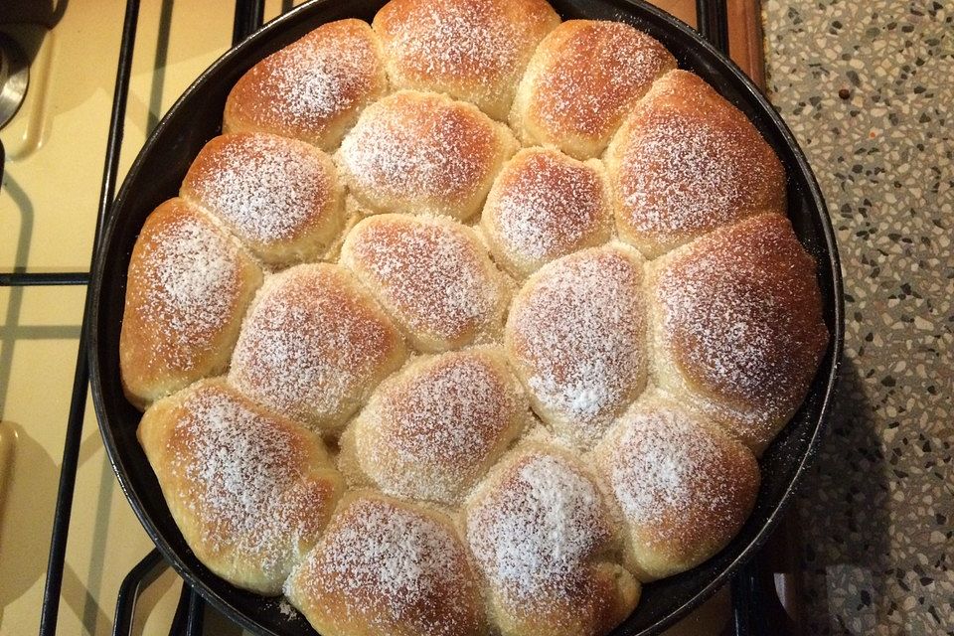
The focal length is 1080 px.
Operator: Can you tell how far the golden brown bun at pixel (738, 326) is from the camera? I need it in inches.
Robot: Roughly 16.4 inches.
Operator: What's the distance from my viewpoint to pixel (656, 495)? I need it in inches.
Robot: Roughly 16.2 inches.
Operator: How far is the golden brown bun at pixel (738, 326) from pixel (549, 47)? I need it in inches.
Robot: Roughly 5.8 inches.
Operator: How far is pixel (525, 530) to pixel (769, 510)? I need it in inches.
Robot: Roughly 3.9 inches.
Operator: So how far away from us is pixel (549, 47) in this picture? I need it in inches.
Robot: Roughly 18.2 inches.
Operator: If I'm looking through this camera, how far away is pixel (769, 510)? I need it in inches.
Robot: Roughly 16.7 inches.
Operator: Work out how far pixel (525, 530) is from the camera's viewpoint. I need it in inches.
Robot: Roughly 16.0 inches.
